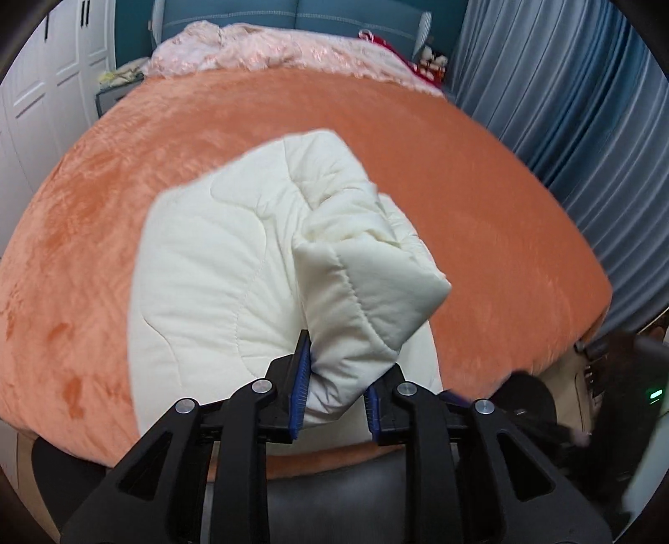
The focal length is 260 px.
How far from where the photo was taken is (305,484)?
19.1 cm

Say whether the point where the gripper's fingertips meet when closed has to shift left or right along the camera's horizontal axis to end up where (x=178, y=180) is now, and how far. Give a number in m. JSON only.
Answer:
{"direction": "left", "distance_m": 0.274}

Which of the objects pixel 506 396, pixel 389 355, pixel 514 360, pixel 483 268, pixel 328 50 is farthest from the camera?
pixel 328 50

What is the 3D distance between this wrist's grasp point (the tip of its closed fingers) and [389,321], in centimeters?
5.5

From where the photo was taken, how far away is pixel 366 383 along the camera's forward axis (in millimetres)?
82

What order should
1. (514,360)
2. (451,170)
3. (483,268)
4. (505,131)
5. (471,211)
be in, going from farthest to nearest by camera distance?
(505,131), (451,170), (471,211), (483,268), (514,360)

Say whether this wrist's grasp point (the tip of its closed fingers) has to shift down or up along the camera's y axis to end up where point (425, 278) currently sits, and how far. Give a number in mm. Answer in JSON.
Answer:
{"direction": "up", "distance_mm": 32}

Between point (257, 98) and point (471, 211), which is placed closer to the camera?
point (471, 211)

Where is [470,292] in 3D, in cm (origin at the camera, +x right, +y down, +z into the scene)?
(19.9, 3.0, 33.8)

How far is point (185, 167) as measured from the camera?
0.397m

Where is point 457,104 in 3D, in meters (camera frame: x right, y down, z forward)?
(1.002, -1.355, 1.581)

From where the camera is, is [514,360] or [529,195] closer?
[514,360]

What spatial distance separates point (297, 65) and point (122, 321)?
1.339 m

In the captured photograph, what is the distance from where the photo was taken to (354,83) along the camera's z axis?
36.11 inches

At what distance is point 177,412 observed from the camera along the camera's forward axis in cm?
5.7

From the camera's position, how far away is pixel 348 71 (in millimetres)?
1061

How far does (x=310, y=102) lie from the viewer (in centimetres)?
66.3

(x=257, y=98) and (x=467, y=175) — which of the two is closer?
(x=467, y=175)

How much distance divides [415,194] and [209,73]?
1.138m

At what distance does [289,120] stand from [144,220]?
430 mm

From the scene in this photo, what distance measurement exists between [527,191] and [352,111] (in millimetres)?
625

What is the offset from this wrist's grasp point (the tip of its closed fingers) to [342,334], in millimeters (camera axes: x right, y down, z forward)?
(3, -13, -44)

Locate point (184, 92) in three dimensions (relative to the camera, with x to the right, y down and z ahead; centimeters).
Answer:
(-54.9, -65.7, 65.1)

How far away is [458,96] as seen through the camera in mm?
1553

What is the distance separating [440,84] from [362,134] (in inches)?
71.73

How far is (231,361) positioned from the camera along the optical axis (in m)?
0.138

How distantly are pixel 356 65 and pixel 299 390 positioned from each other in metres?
1.522
